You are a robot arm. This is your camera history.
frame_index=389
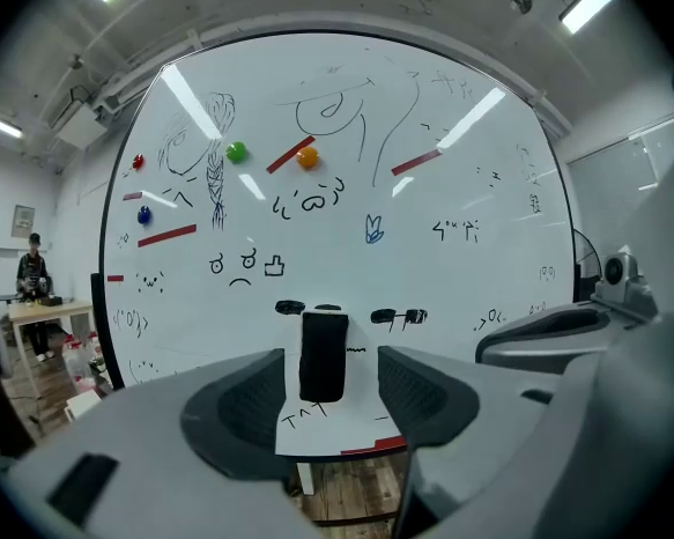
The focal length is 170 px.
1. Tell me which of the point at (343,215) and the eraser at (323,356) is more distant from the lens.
the point at (343,215)
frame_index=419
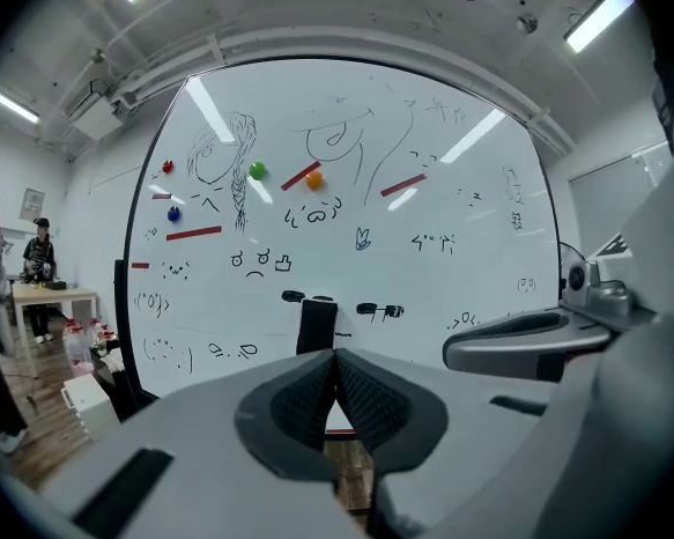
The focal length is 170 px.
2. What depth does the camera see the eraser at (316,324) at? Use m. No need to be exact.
0.26 meters
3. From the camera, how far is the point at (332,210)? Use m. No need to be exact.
0.28 meters
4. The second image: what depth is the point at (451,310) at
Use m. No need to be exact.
0.29 meters
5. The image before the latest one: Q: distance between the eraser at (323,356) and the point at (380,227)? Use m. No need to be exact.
0.17 meters
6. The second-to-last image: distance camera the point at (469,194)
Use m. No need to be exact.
0.23 meters
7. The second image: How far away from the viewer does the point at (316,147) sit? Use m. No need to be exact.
0.28 meters
